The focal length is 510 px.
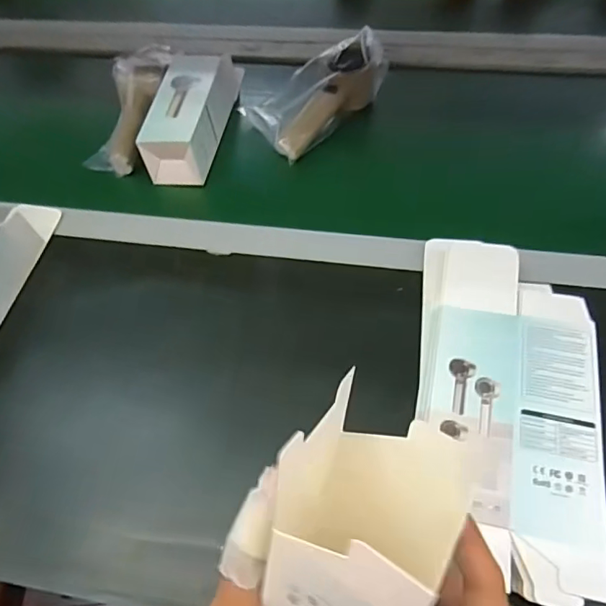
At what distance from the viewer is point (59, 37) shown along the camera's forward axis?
2.563 ft

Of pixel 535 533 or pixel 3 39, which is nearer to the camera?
pixel 535 533

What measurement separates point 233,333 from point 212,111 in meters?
0.277

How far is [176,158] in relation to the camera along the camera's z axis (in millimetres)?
546

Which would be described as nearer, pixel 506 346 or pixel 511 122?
pixel 506 346

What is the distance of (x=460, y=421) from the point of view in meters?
0.367

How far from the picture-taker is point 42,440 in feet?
1.482

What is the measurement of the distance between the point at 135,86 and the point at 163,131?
10.0 cm

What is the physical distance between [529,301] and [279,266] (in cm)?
22.1

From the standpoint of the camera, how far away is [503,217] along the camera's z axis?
86.6cm

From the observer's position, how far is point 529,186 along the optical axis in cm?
82.9

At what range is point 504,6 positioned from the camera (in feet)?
2.641

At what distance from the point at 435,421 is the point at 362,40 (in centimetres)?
45.0

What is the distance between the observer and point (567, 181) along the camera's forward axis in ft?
2.650

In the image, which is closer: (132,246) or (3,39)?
(132,246)

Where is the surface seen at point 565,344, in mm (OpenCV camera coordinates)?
(200, 31, 393)

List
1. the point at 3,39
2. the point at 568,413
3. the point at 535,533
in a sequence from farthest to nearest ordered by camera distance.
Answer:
the point at 3,39
the point at 568,413
the point at 535,533

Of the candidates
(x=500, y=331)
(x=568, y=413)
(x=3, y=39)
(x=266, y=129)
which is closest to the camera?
(x=568, y=413)

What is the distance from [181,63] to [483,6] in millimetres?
503

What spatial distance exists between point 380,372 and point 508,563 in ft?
0.529

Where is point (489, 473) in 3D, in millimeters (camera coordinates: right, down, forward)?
(125, 114, 345)

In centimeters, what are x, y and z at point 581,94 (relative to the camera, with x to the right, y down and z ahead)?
(39.6, -29.6, 73.0)

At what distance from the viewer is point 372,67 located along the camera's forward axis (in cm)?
58.9
